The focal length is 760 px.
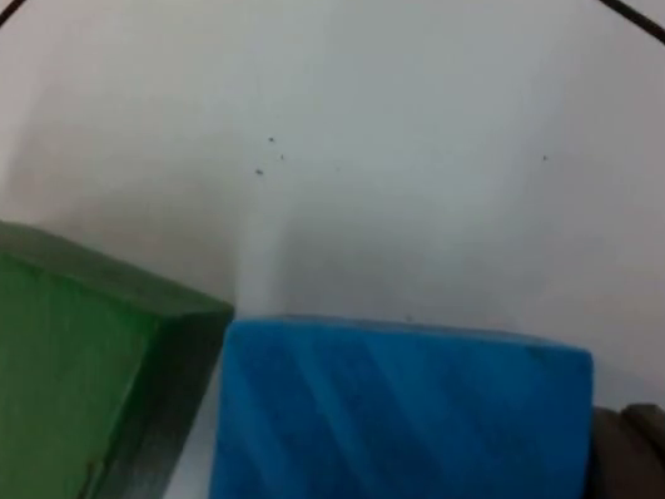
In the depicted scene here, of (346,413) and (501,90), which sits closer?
(346,413)

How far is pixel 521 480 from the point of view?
101mm

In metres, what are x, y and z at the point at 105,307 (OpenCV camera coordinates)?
(-0.033, 0.008, 0.110)

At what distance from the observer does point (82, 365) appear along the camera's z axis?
10.8 centimetres

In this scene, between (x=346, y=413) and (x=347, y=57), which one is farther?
(x=347, y=57)

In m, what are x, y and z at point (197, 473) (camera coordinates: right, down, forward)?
(-0.028, 0.046, 0.157)

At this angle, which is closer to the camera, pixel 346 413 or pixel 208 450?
pixel 346 413

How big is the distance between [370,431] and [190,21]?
104 millimetres

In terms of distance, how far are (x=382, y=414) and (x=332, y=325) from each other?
1.4 centimetres

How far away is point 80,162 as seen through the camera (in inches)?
6.52

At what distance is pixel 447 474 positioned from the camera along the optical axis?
101 mm

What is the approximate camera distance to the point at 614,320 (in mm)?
153

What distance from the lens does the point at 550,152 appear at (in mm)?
157

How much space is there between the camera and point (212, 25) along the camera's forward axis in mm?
166

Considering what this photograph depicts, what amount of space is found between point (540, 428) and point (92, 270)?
77 millimetres

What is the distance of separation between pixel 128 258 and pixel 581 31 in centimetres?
10.5

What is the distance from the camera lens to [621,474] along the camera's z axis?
0.095 m

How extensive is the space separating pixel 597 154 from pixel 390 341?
0.248 feet

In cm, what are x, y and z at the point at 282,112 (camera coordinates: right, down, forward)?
(-1.1, -2.9, 16.3)

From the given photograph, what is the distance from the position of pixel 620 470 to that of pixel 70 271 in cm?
8.3

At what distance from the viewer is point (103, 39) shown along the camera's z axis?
0.168 m
